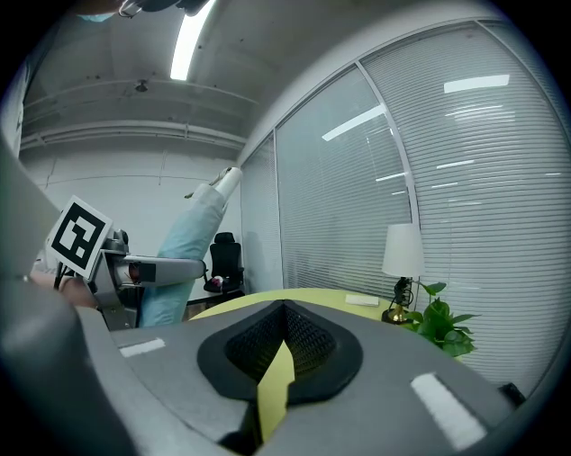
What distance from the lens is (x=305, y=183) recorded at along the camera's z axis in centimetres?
109.5

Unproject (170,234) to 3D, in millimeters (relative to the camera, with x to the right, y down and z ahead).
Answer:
(-163, 9, 160)

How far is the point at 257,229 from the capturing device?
177.8cm

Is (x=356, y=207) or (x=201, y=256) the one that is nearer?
(x=201, y=256)

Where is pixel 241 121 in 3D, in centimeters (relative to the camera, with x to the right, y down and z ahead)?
(-90.2, -221.2, 234.3)

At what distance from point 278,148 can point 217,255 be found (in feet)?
5.969

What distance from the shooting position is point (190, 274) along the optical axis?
0.143m

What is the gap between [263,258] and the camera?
1.656 metres

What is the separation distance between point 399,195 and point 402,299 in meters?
0.503

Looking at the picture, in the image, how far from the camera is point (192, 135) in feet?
5.409

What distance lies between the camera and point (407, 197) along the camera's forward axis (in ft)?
1.775

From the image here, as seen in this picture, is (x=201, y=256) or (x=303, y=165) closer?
(x=201, y=256)

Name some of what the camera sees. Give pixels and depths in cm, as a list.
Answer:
- umbrella (190,241): 16.5 cm

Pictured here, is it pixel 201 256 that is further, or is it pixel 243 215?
pixel 243 215

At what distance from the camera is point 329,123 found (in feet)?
2.872

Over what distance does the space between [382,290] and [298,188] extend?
97.5 centimetres

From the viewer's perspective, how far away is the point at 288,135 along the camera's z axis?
1.255 m

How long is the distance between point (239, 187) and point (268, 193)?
1.030 m
